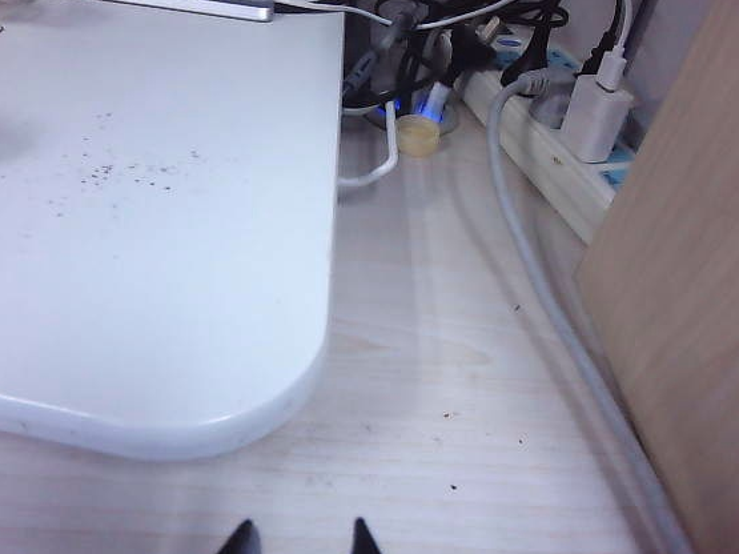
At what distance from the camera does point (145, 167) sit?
0.866ft

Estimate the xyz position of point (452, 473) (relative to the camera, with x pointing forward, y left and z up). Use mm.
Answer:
(237, -32, -77)

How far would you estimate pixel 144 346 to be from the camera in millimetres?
191

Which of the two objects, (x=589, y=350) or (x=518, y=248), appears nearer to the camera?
(x=589, y=350)

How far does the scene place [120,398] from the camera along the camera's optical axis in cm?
17.6

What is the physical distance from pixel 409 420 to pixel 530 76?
10.25 inches

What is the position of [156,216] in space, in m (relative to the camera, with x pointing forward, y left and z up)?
(0.240, 0.084, 0.024)

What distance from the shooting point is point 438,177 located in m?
0.40

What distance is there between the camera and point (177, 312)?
0.20 meters

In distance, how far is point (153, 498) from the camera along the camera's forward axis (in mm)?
213

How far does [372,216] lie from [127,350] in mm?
198

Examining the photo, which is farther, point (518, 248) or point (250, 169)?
point (518, 248)

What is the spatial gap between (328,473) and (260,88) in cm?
21.1

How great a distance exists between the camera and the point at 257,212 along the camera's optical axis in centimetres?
25.1

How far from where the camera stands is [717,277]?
0.23m

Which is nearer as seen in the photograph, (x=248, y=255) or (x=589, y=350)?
(x=248, y=255)

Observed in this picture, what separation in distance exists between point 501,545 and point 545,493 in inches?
1.21
